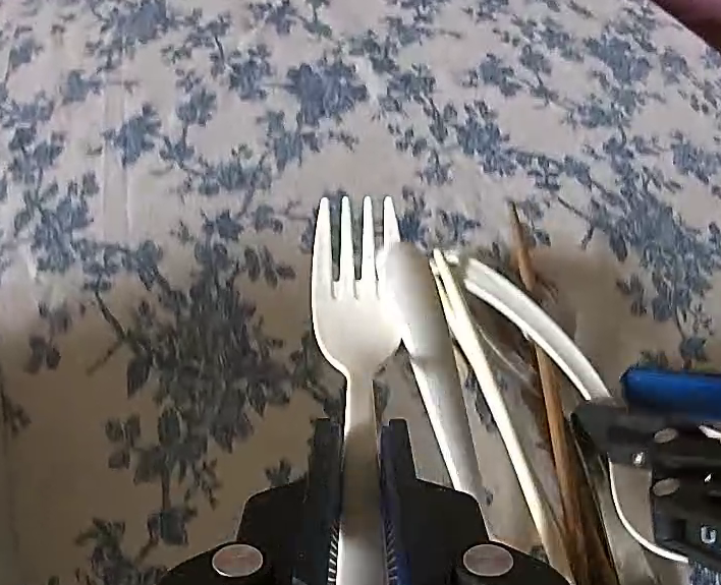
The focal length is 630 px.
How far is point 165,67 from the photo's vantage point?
1.242 ft

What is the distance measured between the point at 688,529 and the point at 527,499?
0.248ft

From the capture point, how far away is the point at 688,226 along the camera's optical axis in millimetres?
307

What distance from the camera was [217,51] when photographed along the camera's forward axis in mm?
393

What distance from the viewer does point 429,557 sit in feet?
0.280

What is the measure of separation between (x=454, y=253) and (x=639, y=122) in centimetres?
18.6

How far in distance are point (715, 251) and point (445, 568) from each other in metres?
0.284

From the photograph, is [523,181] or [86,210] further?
[523,181]

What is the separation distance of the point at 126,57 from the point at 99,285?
0.672 feet

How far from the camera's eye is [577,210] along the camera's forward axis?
309 mm

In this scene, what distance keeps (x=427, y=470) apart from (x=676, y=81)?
36.4cm

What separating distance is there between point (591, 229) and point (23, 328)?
0.274 metres

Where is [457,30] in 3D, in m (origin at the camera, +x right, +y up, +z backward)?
(0.071, 0.192, -0.427)

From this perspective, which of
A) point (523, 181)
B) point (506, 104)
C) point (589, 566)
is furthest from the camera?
point (506, 104)

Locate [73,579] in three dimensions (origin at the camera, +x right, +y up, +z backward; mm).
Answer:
(-98, -99, -183)

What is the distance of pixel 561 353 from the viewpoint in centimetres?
22.7

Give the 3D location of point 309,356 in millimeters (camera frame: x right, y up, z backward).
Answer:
(-20, -25, -247)

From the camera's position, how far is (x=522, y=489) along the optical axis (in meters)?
0.207

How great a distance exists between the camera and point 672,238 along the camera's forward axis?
30.1cm

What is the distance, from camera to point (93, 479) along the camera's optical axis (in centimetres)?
20.7

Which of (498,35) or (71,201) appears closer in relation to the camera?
(71,201)

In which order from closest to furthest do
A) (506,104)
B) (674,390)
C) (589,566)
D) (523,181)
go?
(589,566)
(674,390)
(523,181)
(506,104)

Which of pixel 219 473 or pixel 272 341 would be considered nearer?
pixel 219 473
